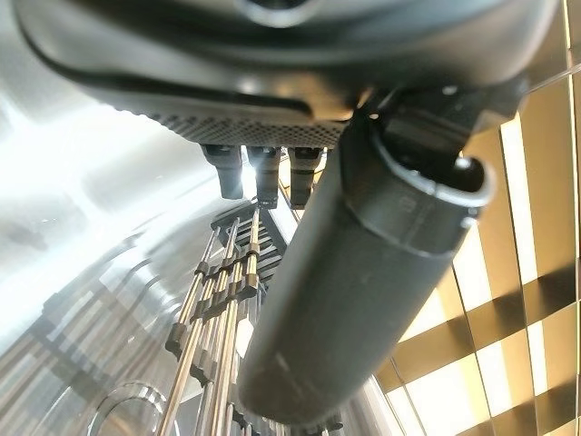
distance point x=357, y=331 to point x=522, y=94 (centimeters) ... 5.4
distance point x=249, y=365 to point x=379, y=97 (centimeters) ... 7.3
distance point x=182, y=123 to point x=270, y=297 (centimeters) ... 5.0
